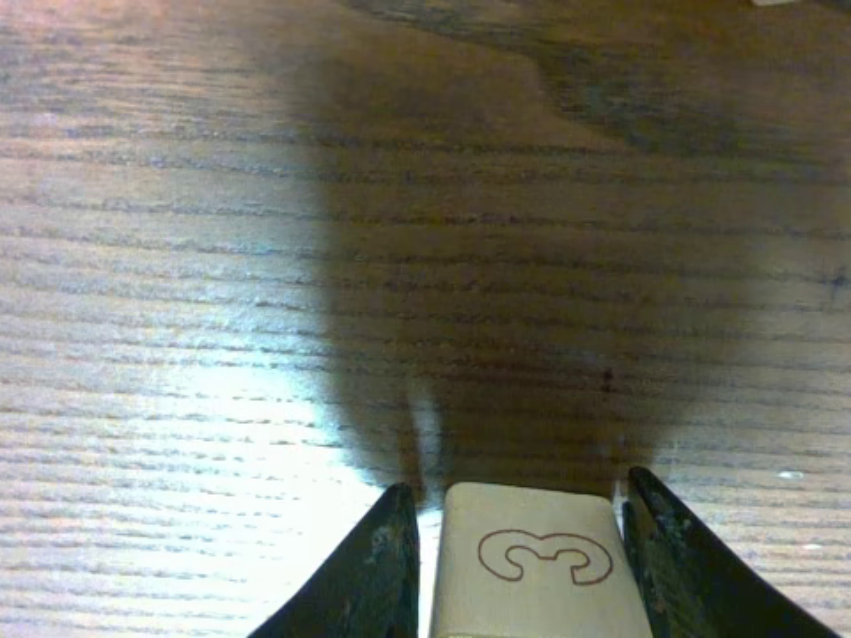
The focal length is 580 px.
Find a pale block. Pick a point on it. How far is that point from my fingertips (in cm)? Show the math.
Where the fingertips would meet: pixel (503, 527), depth ≈ 9.5 cm
Pale block: pixel (536, 582), depth ≈ 8.0 cm
Forward = object depth - fingertip depth = 8.0 - 9.5 = -1.5 cm
Right of the fingertips ≈ 0.5 cm
Down from the fingertips ≈ 0.2 cm
Straight-line distance = √(forward² + right² + down²) = √((-1.5)² + 0.5² + 0.2²) = 1.6 cm
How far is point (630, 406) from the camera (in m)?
0.10
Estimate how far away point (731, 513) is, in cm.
10.3
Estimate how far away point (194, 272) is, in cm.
8.5
